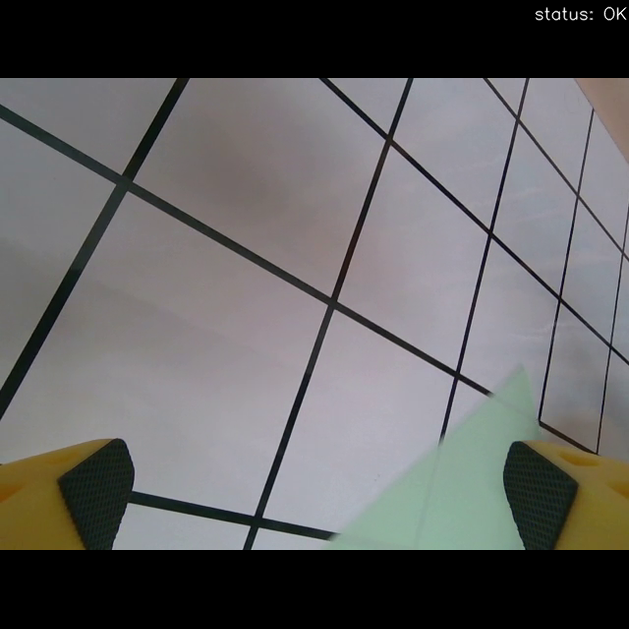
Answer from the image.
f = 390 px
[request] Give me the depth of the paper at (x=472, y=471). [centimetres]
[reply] around 23.6 cm
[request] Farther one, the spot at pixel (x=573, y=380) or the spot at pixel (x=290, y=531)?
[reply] the spot at pixel (x=573, y=380)
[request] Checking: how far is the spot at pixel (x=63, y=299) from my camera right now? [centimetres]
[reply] around 12.7 cm
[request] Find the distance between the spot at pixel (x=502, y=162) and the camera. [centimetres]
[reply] around 27.2 cm
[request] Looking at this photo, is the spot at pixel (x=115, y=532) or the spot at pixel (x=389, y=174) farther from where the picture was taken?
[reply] the spot at pixel (x=389, y=174)
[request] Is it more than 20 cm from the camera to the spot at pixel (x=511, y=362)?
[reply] yep
